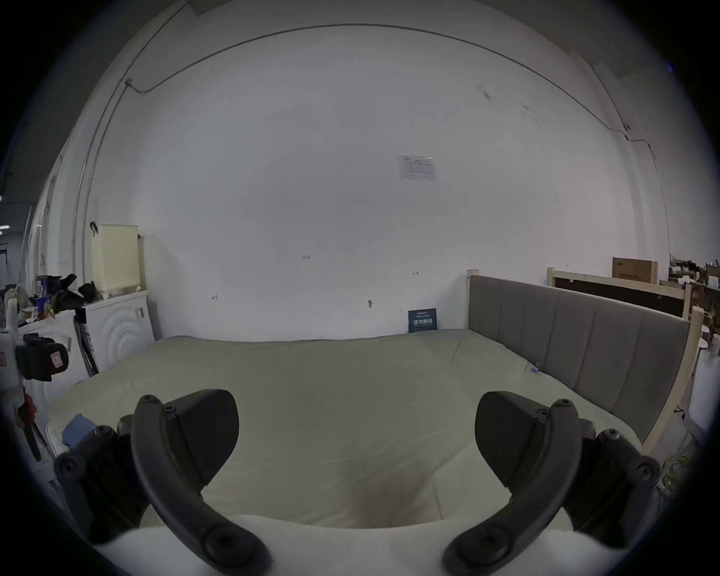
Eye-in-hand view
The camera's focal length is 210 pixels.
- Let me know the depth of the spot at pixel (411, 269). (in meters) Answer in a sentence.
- The camera sees the spot at pixel (411, 269) at a depth of 1.184m.
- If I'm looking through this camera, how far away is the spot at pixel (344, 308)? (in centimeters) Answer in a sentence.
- Seen from the camera, the spot at pixel (344, 308) lies at a depth of 119.2cm.
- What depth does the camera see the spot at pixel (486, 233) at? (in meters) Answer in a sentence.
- The estimated depth of the spot at pixel (486, 233) from the camera is 1.173m.
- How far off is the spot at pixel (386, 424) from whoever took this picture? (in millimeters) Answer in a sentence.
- From the lens, the spot at pixel (386, 424) is about 480mm away.
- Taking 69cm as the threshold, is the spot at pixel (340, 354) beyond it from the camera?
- yes
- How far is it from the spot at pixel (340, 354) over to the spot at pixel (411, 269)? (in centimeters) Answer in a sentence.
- The 3D distance between the spot at pixel (340, 354) and the spot at pixel (411, 269) comes to 61.2cm.
